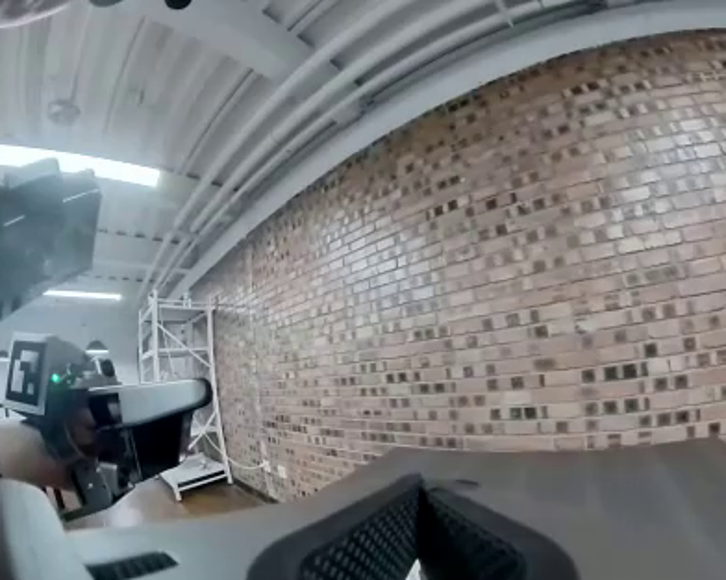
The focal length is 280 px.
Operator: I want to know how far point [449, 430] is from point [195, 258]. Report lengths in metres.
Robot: The 3D distance between point [449, 430] and point [195, 258] comes to 3.698m.
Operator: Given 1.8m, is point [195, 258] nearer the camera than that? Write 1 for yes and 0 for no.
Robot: 0
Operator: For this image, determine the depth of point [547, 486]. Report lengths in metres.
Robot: The image puts point [547, 486] at a depth of 0.495m.
